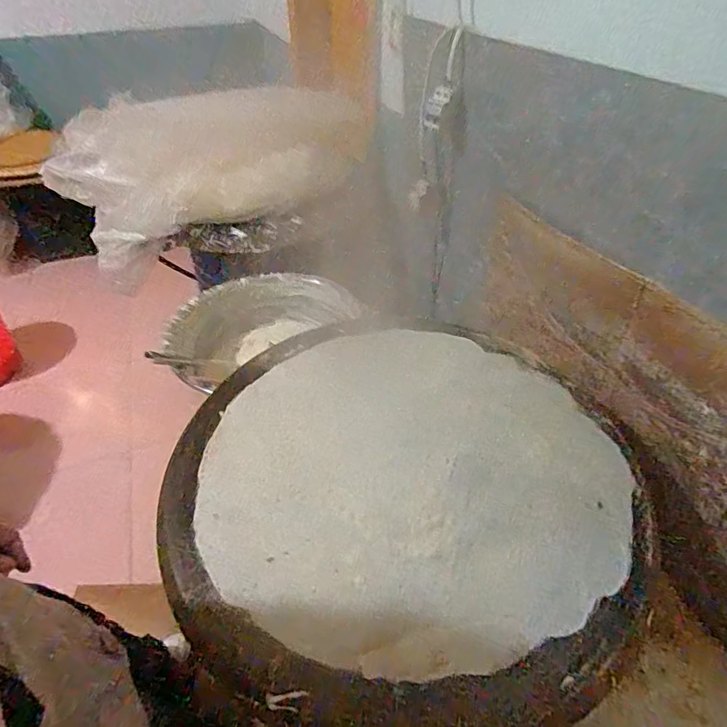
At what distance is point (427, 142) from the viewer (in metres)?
0.93

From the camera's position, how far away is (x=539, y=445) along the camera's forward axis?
1.772 ft

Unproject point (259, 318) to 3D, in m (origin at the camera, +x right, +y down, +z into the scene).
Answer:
(-0.243, -0.105, 1.084)

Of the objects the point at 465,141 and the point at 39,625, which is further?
the point at 465,141

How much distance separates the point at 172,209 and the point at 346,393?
2.334ft

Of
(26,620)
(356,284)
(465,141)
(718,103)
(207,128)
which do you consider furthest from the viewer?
(207,128)

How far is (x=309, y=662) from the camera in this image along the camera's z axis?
39.2 cm

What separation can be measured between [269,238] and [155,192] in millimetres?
267

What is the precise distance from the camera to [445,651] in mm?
396

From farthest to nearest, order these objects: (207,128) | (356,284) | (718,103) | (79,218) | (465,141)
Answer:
(79,218)
(207,128)
(356,284)
(465,141)
(718,103)

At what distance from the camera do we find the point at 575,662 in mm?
392

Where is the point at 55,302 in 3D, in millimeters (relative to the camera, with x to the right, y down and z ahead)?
(-1397, -276, 2112)

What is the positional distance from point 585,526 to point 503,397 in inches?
7.04

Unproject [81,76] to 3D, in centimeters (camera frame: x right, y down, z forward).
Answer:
(-119.0, -121.3, 196.7)

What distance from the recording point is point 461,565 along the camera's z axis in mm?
444

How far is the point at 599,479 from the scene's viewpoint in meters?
0.51

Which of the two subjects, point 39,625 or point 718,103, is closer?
point 39,625

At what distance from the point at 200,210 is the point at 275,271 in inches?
8.73

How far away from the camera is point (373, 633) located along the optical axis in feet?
1.33

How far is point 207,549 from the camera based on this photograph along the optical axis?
460mm

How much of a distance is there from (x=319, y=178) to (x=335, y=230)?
0.453ft

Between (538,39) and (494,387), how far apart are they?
46.9 centimetres
